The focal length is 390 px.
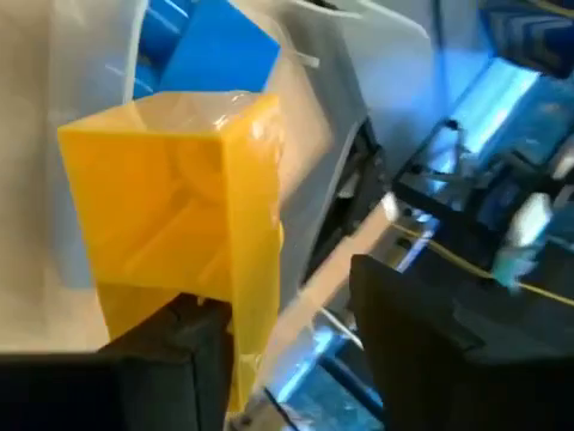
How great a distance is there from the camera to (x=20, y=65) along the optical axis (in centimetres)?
13.5

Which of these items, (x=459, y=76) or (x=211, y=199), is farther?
(x=459, y=76)

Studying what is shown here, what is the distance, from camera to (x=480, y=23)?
7.174 ft

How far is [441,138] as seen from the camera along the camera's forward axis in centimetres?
255.4

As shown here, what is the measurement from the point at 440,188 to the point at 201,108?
2.639 m

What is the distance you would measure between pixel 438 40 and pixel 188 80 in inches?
85.46

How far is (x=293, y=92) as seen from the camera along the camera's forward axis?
9.49 inches

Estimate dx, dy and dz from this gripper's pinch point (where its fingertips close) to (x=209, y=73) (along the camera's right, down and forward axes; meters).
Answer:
(-0.031, -0.071, 0.033)

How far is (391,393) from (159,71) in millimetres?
119

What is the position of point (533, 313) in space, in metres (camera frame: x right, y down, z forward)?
(1.434, 0.569, 2.367)

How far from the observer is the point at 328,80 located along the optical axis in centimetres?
24.5

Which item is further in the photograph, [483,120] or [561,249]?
[483,120]

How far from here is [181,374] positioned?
56 mm

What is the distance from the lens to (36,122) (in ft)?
0.486

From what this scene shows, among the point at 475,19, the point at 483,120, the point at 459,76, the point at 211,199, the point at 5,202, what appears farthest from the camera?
the point at 483,120

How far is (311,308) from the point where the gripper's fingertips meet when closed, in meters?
0.312

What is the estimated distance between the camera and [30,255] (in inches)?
6.77

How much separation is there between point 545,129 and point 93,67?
10.117 feet

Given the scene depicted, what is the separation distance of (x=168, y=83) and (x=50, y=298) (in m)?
0.132

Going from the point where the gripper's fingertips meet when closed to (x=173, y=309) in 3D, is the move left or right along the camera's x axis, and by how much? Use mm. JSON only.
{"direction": "left", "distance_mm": 24}

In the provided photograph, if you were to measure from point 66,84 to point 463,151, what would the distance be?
295.4cm

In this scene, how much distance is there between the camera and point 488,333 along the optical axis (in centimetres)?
6.6

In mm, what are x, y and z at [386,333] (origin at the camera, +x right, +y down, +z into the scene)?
(21, 25, 84)

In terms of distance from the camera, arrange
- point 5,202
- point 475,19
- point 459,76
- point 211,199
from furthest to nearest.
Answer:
point 459,76 > point 475,19 > point 5,202 > point 211,199

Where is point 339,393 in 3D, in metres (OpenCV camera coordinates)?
(0.360, 1.249, 2.758)

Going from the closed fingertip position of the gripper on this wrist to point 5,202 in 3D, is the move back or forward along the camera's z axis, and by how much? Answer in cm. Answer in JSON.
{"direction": "forward", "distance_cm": 4.4}

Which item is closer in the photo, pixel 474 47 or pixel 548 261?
pixel 474 47
